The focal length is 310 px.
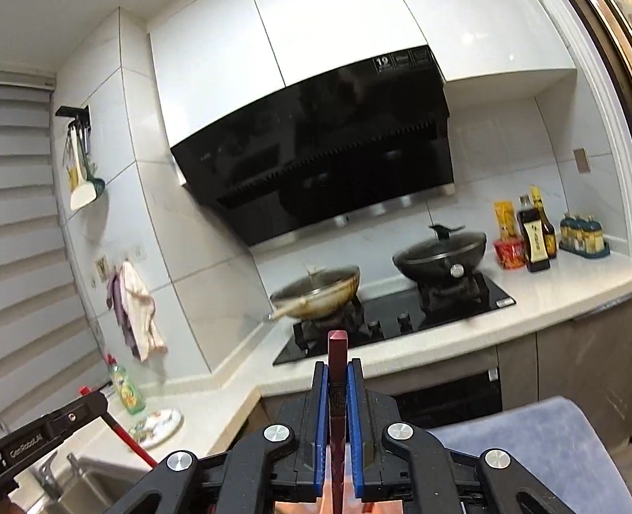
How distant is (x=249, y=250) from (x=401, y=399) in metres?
0.924

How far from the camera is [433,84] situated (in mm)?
791

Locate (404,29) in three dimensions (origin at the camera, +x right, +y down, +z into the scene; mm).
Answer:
(251, -712, 755)

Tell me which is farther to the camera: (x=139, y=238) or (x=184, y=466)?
(x=139, y=238)

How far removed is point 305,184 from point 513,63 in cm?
85.4

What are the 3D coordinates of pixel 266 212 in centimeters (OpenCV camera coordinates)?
(-19.4, -17.6, 122.7)

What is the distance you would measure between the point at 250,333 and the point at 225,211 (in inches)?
19.31

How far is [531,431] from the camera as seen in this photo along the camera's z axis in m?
0.374

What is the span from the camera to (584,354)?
62.0 centimetres

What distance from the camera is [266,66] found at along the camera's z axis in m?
0.874

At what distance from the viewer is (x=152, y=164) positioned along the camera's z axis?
2.947ft

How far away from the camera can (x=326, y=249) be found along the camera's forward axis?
1.338 m

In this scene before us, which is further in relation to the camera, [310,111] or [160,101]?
[160,101]

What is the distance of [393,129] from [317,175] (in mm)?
339

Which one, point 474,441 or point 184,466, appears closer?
point 184,466

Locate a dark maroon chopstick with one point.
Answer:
(337, 486)

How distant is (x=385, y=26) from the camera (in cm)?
76.7

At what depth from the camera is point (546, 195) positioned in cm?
108.2
